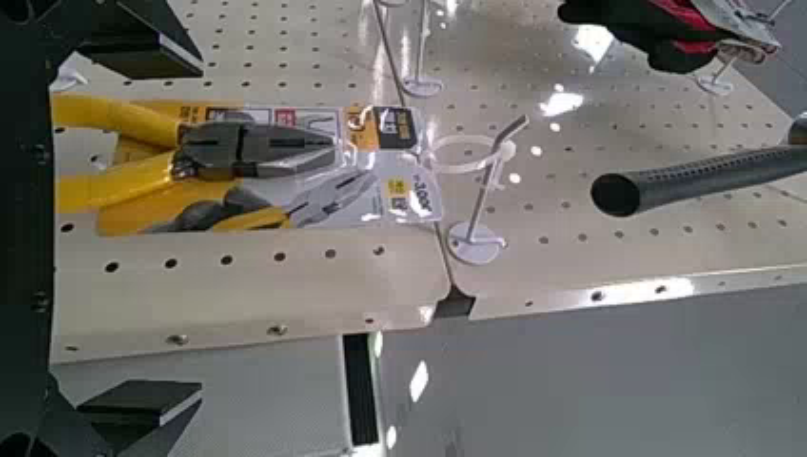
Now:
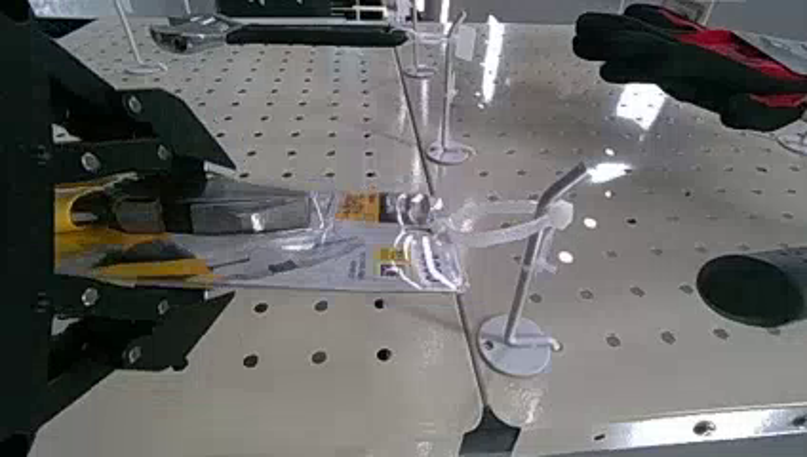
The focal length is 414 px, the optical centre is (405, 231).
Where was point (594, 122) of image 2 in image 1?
[548, 59]
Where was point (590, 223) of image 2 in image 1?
[536, 151]
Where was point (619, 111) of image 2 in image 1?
[571, 47]
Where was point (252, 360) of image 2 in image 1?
[280, 256]
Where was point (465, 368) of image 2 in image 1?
[437, 258]
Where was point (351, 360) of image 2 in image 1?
[355, 255]
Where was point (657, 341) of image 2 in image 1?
[574, 240]
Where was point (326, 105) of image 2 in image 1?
[306, 36]
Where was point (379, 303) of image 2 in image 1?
hidden
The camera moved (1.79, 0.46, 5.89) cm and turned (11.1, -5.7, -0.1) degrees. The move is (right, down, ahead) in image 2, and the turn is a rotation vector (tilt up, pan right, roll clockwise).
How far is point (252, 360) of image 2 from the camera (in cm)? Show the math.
Same point in image 1: (280, 256)
Lens distortion: small
With the camera's turn undone = (280, 256) rotated by (-11.1, 5.7, 0.1) degrees = (321, 337)
Disparity in x = 321 - 252 = 69 px
Pixels from centre = 321 - 405 = -84 px
Depth = (focal length * move right - pixels from centre * move ahead) / disparity = (414 * 1.79 - (-84) * 5.89) / 69 = (741.06 - (-494.76)) / 69 = 1235.82 / 69 = 17.9 cm
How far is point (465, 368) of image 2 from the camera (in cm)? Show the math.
Same point in image 1: (437, 258)
Lens distortion: small
With the camera's turn undone = (437, 258) rotated by (-11.1, 5.7, 0.1) degrees = (481, 342)
Disparity in y = 342 - 368 = -26 px
Pixels from centre = 342 - 231 = 111 px
Depth = (focal length * move down - pixels from centre * move ahead) / disparity = (414 * 0.46 - 111 * 5.89) / (-26) = (190.44 - 653.79) / (-26) = -463.35 / (-26) = 17.8 cm
